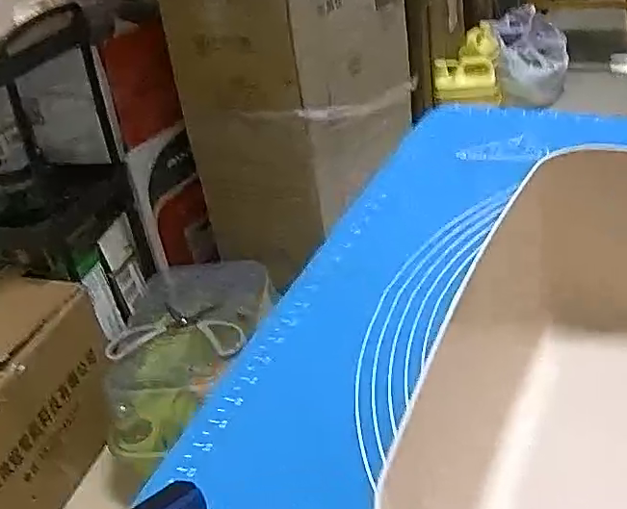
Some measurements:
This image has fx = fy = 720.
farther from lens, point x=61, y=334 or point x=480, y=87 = point x=480, y=87
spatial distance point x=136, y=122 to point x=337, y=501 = 93.6 cm
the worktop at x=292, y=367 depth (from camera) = 45.9 cm
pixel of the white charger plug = not found
